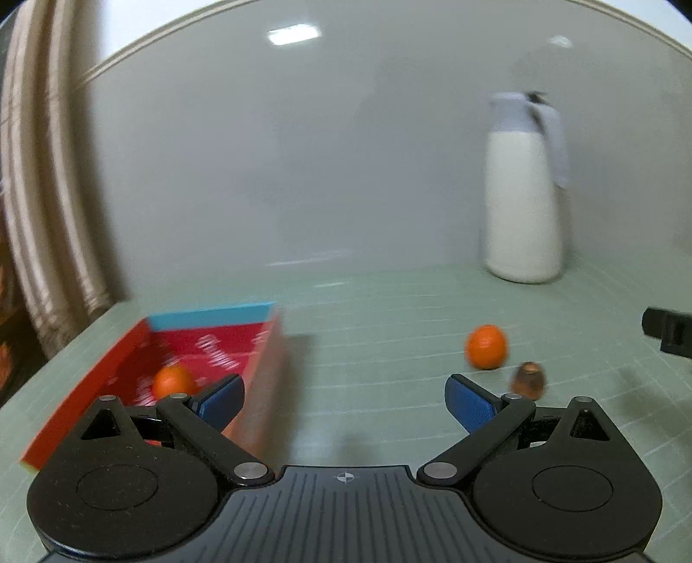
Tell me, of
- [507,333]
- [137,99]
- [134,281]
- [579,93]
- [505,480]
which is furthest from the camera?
[134,281]

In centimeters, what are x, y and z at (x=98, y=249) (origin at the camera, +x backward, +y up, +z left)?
(-57.0, 11.0, 55.5)

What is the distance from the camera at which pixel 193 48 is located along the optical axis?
40.8cm

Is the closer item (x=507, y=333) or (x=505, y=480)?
(x=505, y=480)

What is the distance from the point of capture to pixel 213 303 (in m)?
0.490

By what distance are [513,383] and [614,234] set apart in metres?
0.506

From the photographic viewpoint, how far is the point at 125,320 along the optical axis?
0.467 meters

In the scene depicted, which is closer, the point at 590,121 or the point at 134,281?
the point at 590,121

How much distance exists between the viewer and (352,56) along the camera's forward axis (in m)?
0.407

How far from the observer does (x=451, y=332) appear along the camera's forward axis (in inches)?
12.87

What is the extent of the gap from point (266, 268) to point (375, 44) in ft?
1.413

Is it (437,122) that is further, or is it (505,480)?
(437,122)

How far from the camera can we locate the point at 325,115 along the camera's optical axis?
0.452 metres

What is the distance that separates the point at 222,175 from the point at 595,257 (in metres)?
0.674

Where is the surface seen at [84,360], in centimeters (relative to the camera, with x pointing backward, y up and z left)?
(-35.3, -9.0, 38.0)

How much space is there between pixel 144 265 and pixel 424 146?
586 mm

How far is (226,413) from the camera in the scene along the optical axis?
0.367 ft

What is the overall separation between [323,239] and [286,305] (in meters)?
0.145

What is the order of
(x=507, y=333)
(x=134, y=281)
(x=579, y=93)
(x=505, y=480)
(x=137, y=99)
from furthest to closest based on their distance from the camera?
(x=134, y=281)
(x=137, y=99)
(x=579, y=93)
(x=507, y=333)
(x=505, y=480)

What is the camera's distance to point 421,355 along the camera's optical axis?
0.980 feet

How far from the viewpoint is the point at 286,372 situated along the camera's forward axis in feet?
0.994

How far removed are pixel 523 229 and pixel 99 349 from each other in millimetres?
621

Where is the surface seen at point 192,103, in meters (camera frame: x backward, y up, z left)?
(-0.453, 0.346, 0.271)
